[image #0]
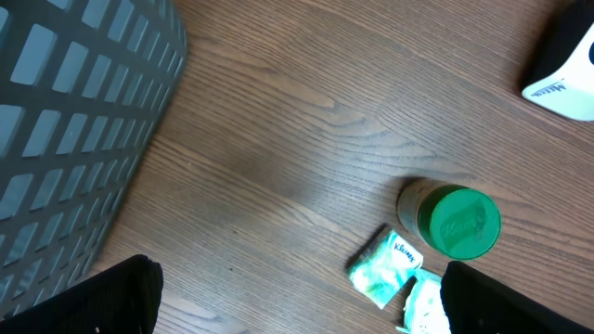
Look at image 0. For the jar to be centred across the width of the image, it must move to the left.
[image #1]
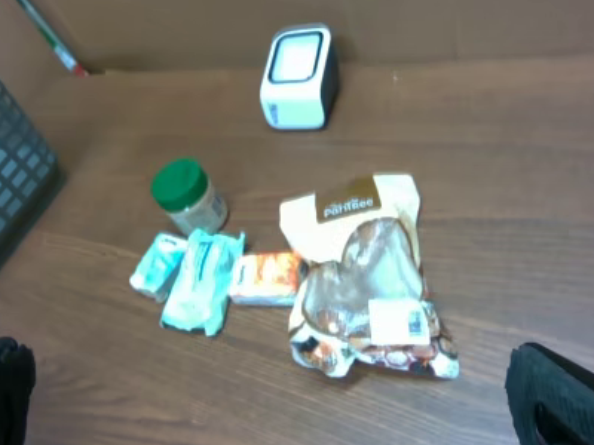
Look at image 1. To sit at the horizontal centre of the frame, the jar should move right.
